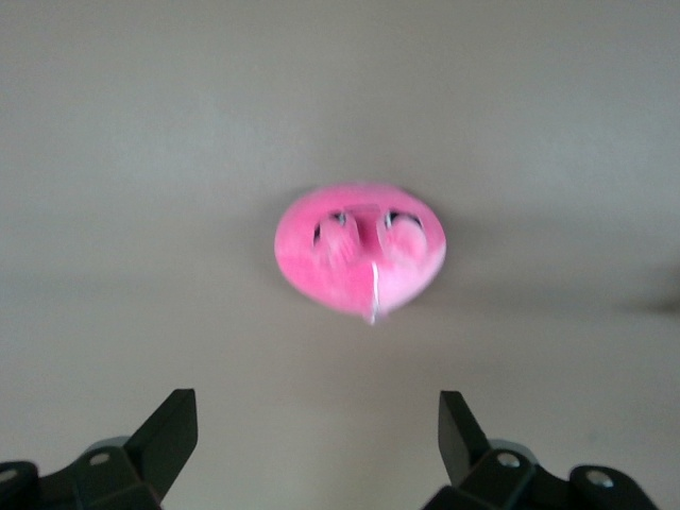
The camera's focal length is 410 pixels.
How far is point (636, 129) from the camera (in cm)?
50.1
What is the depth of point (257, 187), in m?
0.530
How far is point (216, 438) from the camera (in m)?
0.595
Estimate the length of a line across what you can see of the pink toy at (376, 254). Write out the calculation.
Real size: about 17.2 cm
Opposite edges: (288, 210), (431, 281)
Size in the image = sqrt((431 - 288)^2 + (281 - 210)^2) = 160 px
